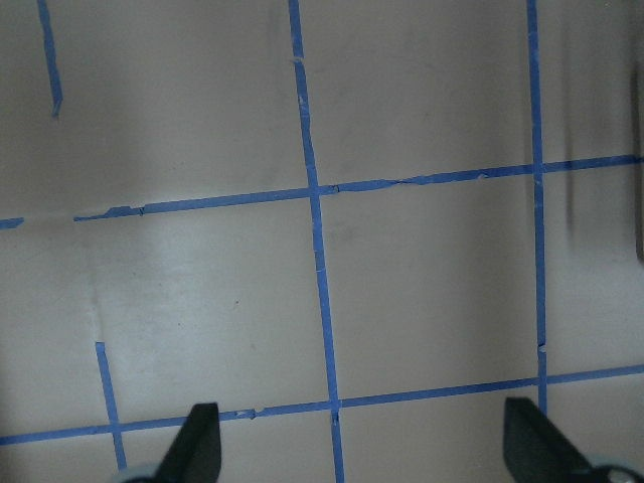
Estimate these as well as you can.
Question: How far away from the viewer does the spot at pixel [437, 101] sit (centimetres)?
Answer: 47.6

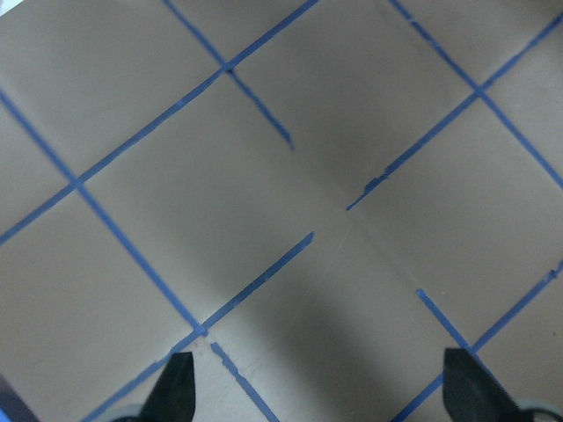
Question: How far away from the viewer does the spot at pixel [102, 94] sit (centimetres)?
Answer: 49.4

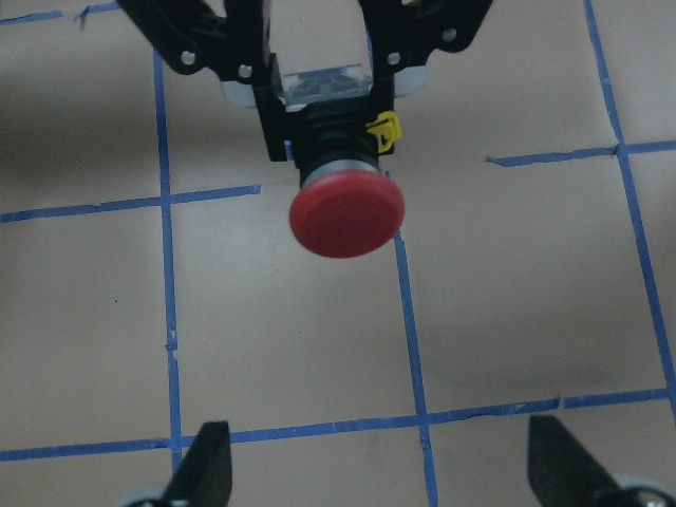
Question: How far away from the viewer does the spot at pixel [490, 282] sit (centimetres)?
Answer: 48.5

